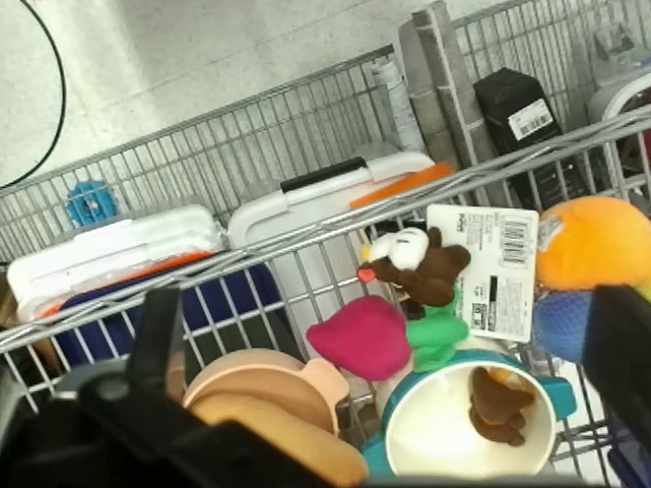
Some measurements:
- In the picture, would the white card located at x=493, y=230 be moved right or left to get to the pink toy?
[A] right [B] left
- [B]
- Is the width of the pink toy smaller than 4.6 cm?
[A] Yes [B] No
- [B]
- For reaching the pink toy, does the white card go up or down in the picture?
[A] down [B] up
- [A]
